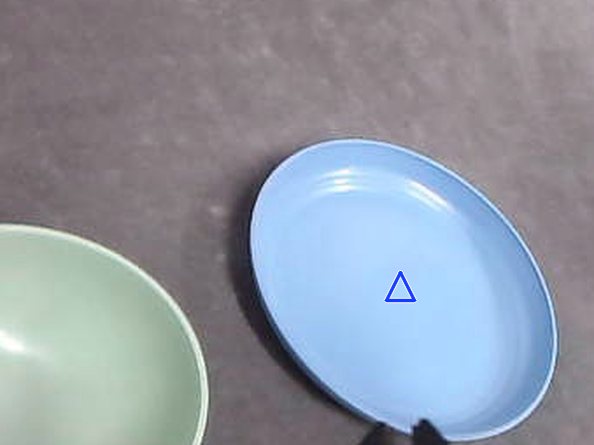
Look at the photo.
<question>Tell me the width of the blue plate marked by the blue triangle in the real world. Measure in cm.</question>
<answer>19.7cm</answer>
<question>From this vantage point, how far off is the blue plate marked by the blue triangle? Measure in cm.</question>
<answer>47.2cm</answer>
